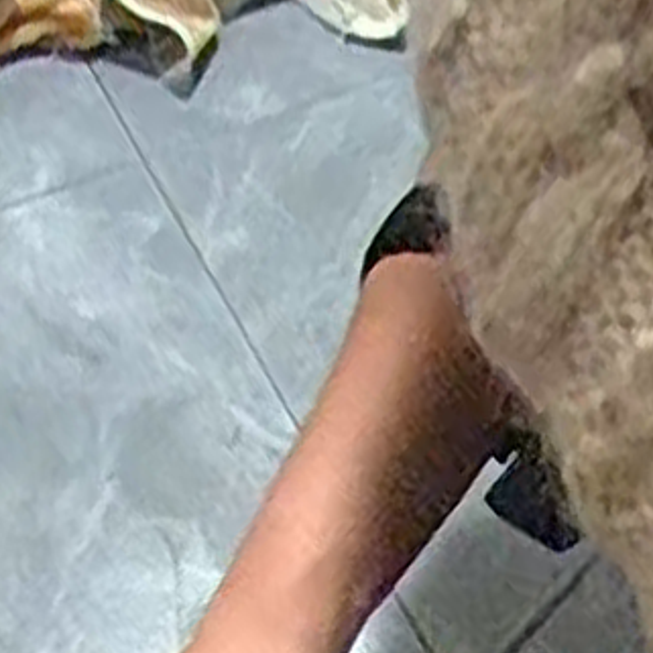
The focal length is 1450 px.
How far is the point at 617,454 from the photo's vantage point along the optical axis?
25.8 centimetres

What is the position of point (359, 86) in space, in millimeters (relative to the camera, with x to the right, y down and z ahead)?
(17, -129, 796)

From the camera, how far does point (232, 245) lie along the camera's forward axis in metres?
0.732

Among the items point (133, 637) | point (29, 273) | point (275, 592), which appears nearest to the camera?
point (275, 592)

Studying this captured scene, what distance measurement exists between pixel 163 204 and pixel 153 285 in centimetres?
5.2

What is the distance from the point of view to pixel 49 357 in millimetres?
689

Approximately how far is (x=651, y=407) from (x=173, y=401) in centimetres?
44.1

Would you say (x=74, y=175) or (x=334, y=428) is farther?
(x=74, y=175)

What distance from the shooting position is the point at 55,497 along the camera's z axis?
0.641m

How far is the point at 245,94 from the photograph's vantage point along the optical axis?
2.600 feet

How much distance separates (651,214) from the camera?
257mm

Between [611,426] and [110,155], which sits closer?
[611,426]

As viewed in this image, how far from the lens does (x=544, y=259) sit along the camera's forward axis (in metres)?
0.262

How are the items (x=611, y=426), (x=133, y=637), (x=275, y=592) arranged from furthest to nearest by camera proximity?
(x=133, y=637) → (x=275, y=592) → (x=611, y=426)

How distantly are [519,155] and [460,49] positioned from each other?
0.028m

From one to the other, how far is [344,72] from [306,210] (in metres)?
0.096

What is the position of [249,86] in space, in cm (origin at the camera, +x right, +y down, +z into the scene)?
(-4.2, -12.9, 79.6)

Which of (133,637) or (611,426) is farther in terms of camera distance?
(133,637)

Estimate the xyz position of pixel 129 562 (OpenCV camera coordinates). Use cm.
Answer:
(-8.6, 10.3, 62.6)

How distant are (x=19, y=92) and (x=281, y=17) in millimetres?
151

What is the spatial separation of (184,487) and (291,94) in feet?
0.818

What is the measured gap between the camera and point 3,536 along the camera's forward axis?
2.056 feet

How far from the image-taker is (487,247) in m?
0.272
